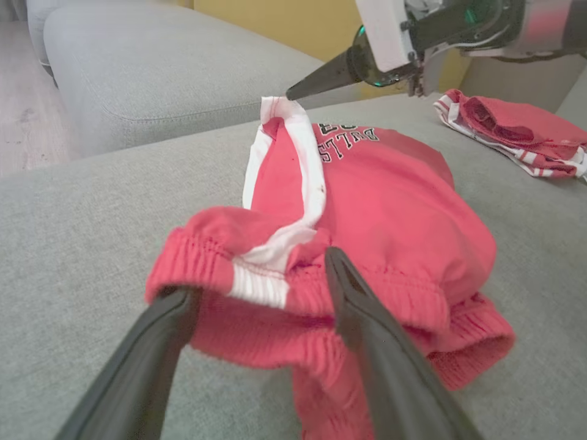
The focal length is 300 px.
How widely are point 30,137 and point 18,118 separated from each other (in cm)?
18.3

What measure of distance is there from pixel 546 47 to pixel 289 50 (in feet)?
2.255

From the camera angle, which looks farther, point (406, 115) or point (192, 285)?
point (406, 115)

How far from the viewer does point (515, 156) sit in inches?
14.09

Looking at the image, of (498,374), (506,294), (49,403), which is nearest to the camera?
(49,403)

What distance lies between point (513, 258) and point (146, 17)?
1048mm

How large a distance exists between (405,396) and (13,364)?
0.543 feet

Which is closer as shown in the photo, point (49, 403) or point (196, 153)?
point (49, 403)

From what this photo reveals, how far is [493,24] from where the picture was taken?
185 mm

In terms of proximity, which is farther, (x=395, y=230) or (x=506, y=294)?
(x=506, y=294)

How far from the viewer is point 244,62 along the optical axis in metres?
0.606

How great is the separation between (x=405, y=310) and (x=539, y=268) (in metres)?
0.185

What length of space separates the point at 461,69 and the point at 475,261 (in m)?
0.852

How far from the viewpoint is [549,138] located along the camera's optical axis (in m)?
0.352

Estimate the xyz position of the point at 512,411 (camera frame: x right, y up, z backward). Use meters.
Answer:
(0.108, -0.095, -0.149)

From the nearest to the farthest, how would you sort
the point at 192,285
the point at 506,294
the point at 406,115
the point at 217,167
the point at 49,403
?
the point at 192,285, the point at 49,403, the point at 506,294, the point at 217,167, the point at 406,115

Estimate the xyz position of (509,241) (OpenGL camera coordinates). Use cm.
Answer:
(16.6, -1.7, -24.5)

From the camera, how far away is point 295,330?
10.1cm

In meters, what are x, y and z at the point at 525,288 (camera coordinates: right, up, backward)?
(0.155, -0.046, -0.210)

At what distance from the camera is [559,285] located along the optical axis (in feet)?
0.727

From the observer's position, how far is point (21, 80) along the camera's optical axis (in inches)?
50.13

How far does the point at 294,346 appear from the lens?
9.7 centimetres

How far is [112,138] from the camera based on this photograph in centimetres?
43.9
